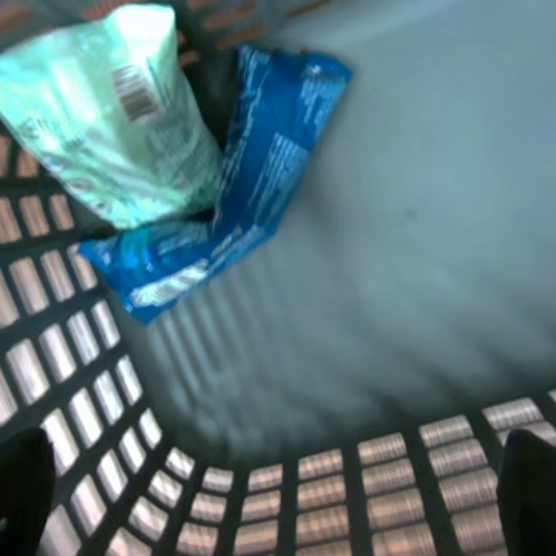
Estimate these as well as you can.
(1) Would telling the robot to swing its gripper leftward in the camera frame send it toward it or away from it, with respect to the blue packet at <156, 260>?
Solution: toward it
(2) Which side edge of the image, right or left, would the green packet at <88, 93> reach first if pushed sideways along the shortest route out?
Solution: left
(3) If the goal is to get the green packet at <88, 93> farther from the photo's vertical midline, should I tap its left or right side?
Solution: right
